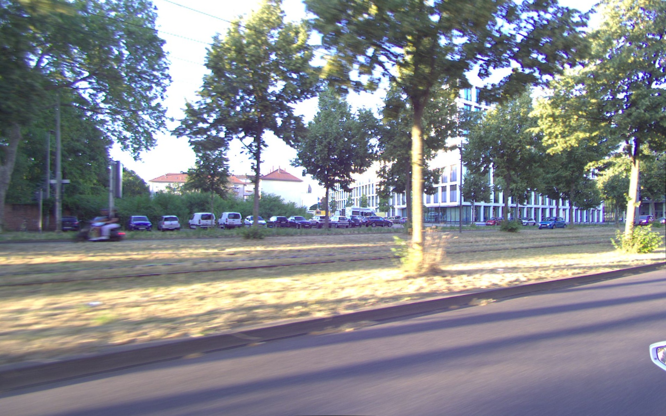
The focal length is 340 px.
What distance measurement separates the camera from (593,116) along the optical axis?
11.5 meters

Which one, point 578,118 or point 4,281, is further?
point 578,118

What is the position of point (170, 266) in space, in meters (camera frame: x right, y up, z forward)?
(-3.87, -1.26, 8.03)

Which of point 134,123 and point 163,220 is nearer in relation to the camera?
point 134,123

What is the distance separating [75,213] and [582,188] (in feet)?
206

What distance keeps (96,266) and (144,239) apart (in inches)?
267

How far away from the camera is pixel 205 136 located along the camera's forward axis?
49.1 ft

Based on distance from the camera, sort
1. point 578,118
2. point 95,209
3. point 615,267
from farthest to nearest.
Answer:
point 95,209
point 578,118
point 615,267

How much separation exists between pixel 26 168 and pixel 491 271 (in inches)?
2396

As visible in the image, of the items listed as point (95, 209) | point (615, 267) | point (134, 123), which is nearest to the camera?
point (615, 267)

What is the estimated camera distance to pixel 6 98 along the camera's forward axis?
11615 millimetres

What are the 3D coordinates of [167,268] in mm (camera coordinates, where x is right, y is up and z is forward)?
(-3861, -1272, 7834)

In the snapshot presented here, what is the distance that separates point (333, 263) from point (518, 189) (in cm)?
4207

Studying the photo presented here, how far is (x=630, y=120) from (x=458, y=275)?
8.92 m

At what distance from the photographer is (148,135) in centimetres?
2910

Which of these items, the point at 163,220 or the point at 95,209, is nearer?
the point at 163,220

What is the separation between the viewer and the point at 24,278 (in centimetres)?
652

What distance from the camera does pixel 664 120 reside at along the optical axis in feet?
34.0

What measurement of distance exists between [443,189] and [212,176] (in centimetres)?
4641

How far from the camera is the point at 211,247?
42.5ft

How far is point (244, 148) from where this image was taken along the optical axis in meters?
16.3

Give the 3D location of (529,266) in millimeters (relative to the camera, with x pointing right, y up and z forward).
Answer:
(4644, -1277, 8192)

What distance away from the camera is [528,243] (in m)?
15.2
